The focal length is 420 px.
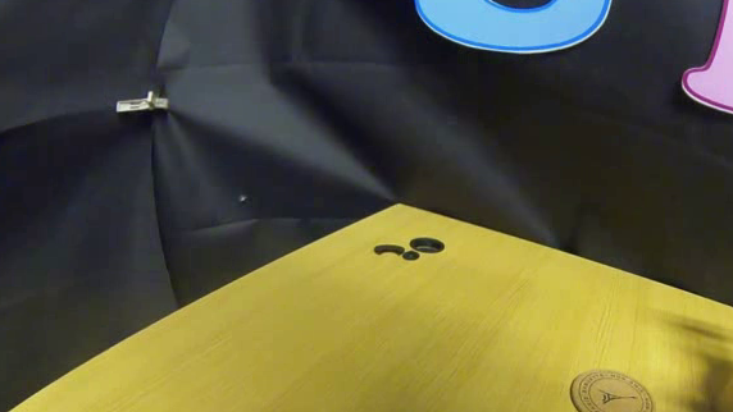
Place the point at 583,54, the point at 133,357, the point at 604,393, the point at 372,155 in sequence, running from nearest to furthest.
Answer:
1. the point at 604,393
2. the point at 133,357
3. the point at 583,54
4. the point at 372,155

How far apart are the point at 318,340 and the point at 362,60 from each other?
50.0cm

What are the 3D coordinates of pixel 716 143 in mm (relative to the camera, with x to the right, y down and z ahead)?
(444, -127, 397)

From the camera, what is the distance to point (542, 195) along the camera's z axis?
0.592 metres

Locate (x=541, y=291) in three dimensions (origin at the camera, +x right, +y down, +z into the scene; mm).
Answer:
(228, 123, 490)

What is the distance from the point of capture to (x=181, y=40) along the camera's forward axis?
673 mm

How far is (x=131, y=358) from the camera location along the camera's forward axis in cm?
33.9

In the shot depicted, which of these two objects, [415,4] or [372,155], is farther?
[372,155]

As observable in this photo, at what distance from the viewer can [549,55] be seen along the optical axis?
49.6cm

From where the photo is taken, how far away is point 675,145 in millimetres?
436

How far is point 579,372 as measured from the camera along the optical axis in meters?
0.330

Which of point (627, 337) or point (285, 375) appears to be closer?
point (285, 375)

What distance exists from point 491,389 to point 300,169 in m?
0.544

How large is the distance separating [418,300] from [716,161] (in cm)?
45.6

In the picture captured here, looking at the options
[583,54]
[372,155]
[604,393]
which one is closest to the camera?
[604,393]

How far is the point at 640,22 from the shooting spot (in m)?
0.406

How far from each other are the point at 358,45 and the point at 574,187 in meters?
0.434

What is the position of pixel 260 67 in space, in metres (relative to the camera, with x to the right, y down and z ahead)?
(-0.206, -0.293, 0.706)

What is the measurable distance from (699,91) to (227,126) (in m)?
0.736

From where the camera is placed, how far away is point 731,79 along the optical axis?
0.354 metres

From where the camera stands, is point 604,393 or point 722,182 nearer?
point 604,393

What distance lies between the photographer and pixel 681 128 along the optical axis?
42.4 cm

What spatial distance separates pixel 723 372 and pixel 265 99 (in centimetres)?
84.4
